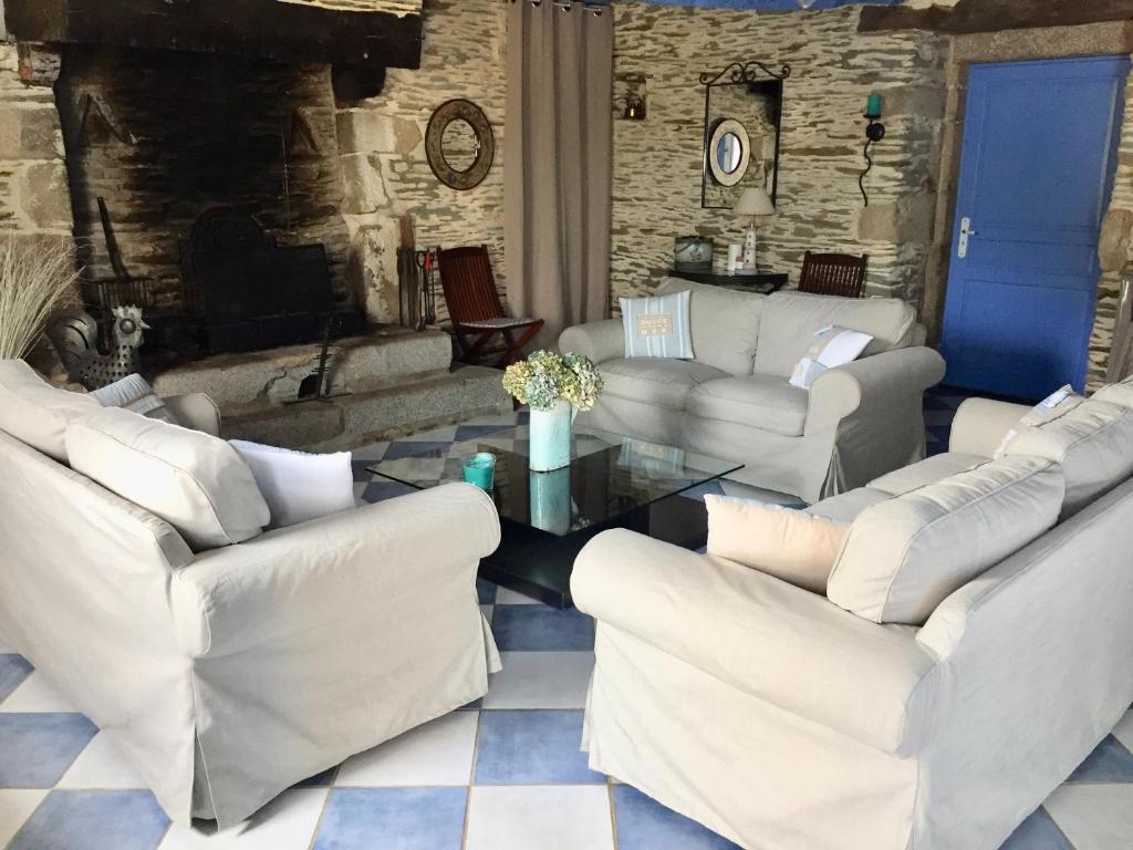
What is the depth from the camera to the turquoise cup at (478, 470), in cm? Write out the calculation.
Opposite edges: (484, 451), (485, 491)
Physical span parallel to the image plane ≈ 14.1 cm
Span in the image = √((485 − 484)² + (491 − 451)²) = 40 px
Focal length ≈ 990 px
Distance = focal length × physical span ÷ span in the image = 990 × 14.1 ÷ 40 = 349.0 cm
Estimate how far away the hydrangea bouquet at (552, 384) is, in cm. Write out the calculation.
Opposite edges: (502, 376), (602, 386)
Physical span parallel to the image plane ≈ 36.1 cm
Span in the image = √((602 − 502)² + (386 − 376)²) = 100 px
Distance = focal length × physical span ÷ span in the image = 990 × 36.1 ÷ 100 = 357.4 cm
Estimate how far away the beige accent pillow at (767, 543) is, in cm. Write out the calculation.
Opposite edges: (704, 501), (843, 545)
Physical span parallel to the image plane ≈ 31.9 cm
Span in the image = √((843 − 704)² + (545 − 501)²) = 146 px
Distance = focal length × physical span ÷ span in the image = 990 × 31.9 ÷ 146 = 216.3 cm
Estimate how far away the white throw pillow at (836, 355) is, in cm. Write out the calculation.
Opposite edges: (789, 383), (869, 334)
Physical span parallel to the image plane ≈ 42.6 cm
Span in the image = √((869 − 789)² + (383 − 334)²) = 94 px
Distance = focal length × physical span ÷ span in the image = 990 × 42.6 ÷ 94 = 448.7 cm
